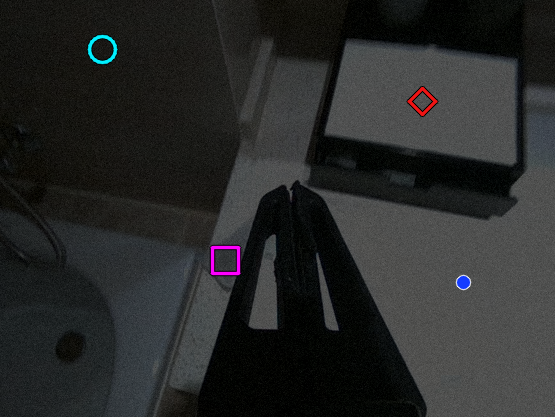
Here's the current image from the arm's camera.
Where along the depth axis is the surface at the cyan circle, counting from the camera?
Around 43.7cm

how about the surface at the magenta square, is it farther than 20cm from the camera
Yes

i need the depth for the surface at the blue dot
Around 45.1cm

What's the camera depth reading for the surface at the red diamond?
Around 47.6cm

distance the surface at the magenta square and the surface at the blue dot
Around 25.6cm

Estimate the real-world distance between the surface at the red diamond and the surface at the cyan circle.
Around 35.1cm

